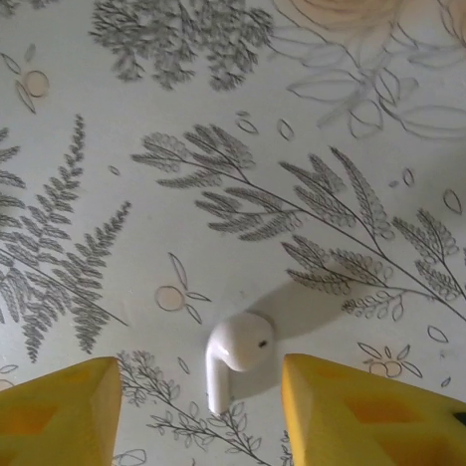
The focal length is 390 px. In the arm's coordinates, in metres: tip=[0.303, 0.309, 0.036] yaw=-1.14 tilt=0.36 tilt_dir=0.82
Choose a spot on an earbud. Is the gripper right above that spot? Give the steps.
Earbud: pixel (235, 349)
Where the gripper would land: (210, 341)
Error right in the picture ≈ 0.007 m
Error up in the picture ≈ -0.001 m
Picture right, in the arm's axes = (cos(yaw), sin(yaw)) = (cos(-1.14), sin(-1.14)) = (0.418, -0.909)
Picture up, in the arm's axes = (-sin(yaw), cos(yaw)) = (0.909, 0.418)
Move = error right × picture right + error up × picture up = 0.007 × (0.418, -0.909) + (-0.001) × (0.909, 0.418) = (0.002, -0.007) m
New position = tip + move = (0.303, 0.309) + (0.002, -0.007) = (0.305, 0.302) m
Length of the move = √(0.002² + (-0.007)²) = 0.007 m
Lined up (within 0.02 m)? 0.007 < 0.02, so yes
